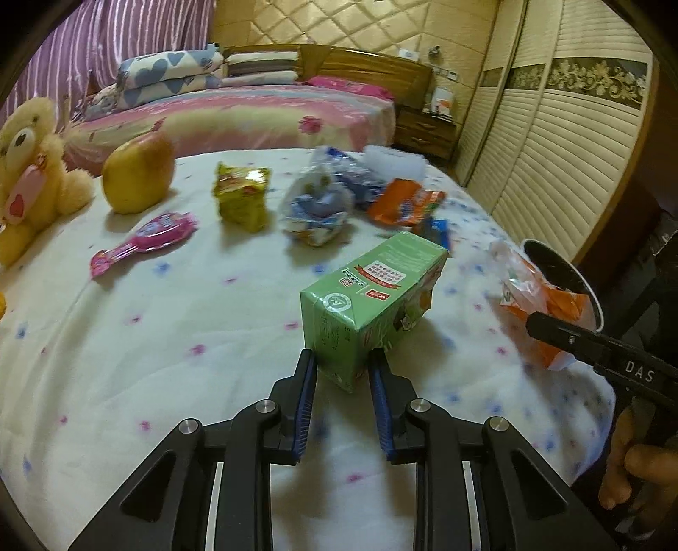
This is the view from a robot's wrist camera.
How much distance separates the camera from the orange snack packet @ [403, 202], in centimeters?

Close to 24.5 centimeters.

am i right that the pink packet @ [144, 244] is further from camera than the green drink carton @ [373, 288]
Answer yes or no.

Yes.

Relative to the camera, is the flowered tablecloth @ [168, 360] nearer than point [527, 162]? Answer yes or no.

Yes.

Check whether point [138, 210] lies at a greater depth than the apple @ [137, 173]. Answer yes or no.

Yes.

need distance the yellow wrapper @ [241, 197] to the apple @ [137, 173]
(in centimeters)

Estimated: 12.5 centimeters.

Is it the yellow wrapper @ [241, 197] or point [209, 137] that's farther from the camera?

Point [209, 137] is the farther one.

